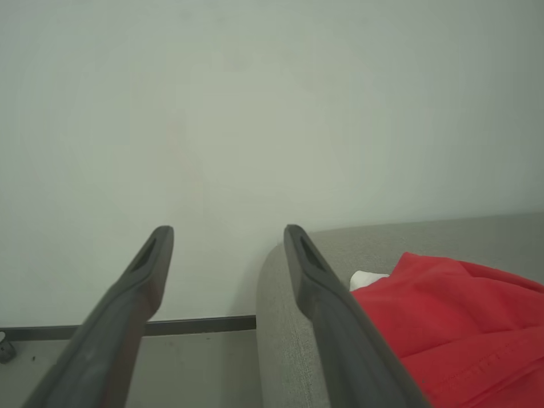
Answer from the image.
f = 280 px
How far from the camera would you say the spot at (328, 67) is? 48.2 cm
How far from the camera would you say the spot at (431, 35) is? 47.8 cm
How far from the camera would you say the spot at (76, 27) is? 41.4 cm
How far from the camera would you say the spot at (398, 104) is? 51.9 cm
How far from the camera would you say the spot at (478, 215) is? 63.2 cm
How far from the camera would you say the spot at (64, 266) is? 59.8 cm
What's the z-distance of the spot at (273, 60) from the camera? 46.9 cm
